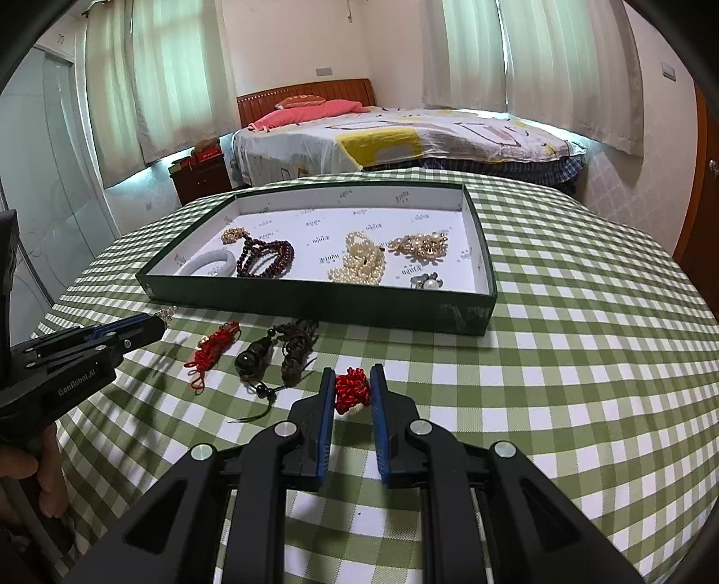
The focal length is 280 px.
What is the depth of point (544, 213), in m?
0.295
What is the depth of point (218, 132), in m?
1.761
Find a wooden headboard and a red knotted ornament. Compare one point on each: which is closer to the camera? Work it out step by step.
Wooden headboard: pixel (258, 104), depth ≈ 181.1 cm
Red knotted ornament: pixel (353, 388), depth ≈ 11.7 cm
Depths: 11.7 < 181.1
Answer: red knotted ornament
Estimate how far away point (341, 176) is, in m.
0.498
